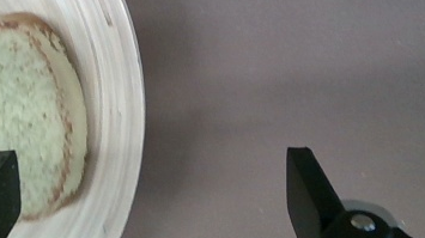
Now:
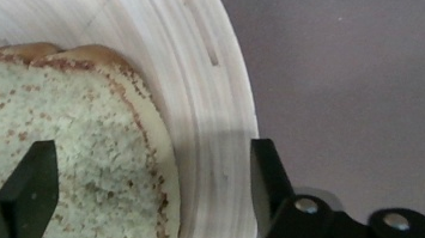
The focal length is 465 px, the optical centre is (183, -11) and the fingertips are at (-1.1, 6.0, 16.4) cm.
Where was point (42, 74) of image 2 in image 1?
out of view
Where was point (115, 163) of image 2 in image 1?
[32, 100]
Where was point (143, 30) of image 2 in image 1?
out of view
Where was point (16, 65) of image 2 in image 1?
out of view
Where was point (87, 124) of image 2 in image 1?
[13, 70]
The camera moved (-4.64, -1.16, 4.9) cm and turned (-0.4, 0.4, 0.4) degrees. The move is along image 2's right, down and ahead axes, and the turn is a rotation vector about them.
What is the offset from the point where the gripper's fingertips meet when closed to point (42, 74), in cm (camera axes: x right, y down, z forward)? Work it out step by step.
Match in image 1: out of view, so can't triangulate
Depth ≈ 16.9 cm
Right of the camera = (x − centre x) × depth ÷ focal length = (42 − 183) × 16.9 ÷ 465 = -5.1 cm
Down from the camera = (y − centre y) × depth ÷ focal length = (74 − (-11)) × 16.9 ÷ 465 = 3.1 cm
Offset = (right, down, depth) − fingertips = (-5.1, 3.1, 16.9) − (-1.1, 6.0, 16.4) = (-4.0, -2.9, 0.5) cm
Would closing now pinch that exact spot? no
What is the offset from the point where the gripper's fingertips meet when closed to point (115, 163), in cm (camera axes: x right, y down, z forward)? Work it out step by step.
Match in image 1: (32, 100)
Lens distortion: small
With the camera's turn undone = (32, 100) rotated by (0.4, -0.4, -0.4) degrees = (29, 98)
Parallax in x = 29 − 115 = -86 px
Pixels from centre = 29 − 183 = -154 px
Depth = (focal length × move right − pixels from centre × move ahead) ÷ parallax = (465 × (-4.64) − (-154) × 4.9) ÷ (-86) = (-2157.6 − (-754.6)) ÷ (-86) = -1403 ÷ (-86) = 16.3 cm
Right of the camera = (x − centre x) × depth ÷ focal length = (115 − 183) × 16.3 ÷ 465 = -2.4 cm
Down from the camera = (y − centre y) × depth ÷ focal length = (163 − (-11)) × 16.3 ÷ 465 = 6.1 cm
Offset = (right, down, depth) − fingertips = (-2.4, 6.1, 16.3) − (-1.1, 6.0, 16.4) = (-1.3, 0.1, -0.1) cm
Would closing now pinch that exact spot? yes
